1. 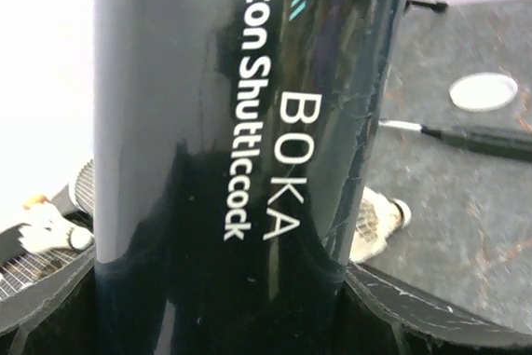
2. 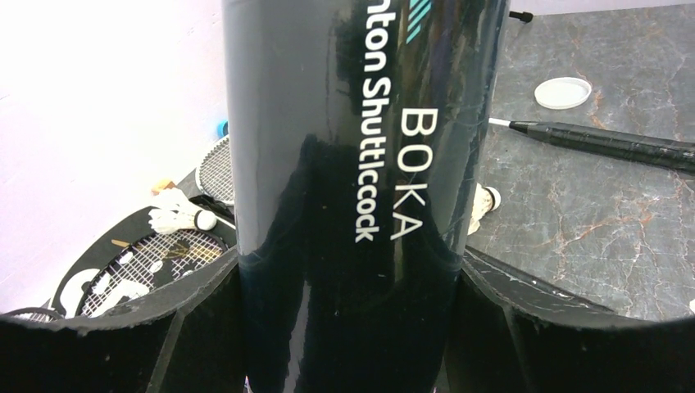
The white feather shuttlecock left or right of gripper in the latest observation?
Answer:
left
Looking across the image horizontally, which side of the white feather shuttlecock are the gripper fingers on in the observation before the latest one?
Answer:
left
